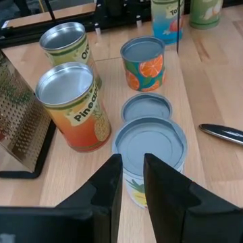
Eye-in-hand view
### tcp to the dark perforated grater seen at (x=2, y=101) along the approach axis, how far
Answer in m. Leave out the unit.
0.183

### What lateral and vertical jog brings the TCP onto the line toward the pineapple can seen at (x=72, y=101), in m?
0.050 to the left, then 0.000 up

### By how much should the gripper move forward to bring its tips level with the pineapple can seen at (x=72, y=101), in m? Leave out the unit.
0.121

